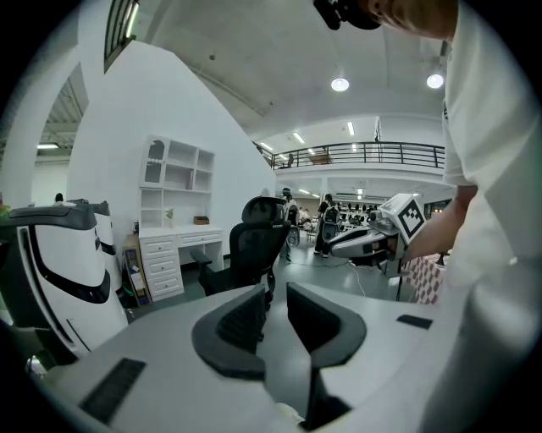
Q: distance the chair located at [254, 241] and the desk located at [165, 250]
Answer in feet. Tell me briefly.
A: Close to 3.7 ft.
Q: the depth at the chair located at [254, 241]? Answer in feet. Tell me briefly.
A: It's about 2.3 ft away.
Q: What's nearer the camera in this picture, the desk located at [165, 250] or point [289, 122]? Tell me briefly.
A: The desk located at [165, 250] is closer.
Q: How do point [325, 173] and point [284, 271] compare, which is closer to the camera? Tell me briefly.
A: It's point [284, 271].
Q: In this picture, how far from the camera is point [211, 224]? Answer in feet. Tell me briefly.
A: Close to 6.7 ft.
